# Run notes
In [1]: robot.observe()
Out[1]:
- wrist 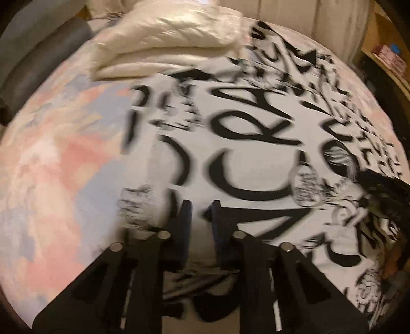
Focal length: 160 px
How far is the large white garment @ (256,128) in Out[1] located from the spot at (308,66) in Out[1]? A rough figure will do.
29 centimetres
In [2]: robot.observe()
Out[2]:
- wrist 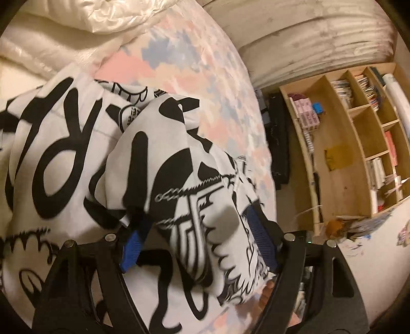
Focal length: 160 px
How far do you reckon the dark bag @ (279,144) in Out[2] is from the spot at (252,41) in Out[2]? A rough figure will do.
99 centimetres
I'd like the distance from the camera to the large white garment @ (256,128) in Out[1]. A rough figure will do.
17 centimetres
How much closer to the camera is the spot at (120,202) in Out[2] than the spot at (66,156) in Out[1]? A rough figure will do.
6 centimetres
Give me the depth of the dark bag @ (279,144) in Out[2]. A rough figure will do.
133 centimetres
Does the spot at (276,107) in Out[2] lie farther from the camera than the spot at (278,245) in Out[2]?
yes
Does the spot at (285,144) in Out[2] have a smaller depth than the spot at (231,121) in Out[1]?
no
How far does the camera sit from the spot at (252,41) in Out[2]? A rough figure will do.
107 centimetres
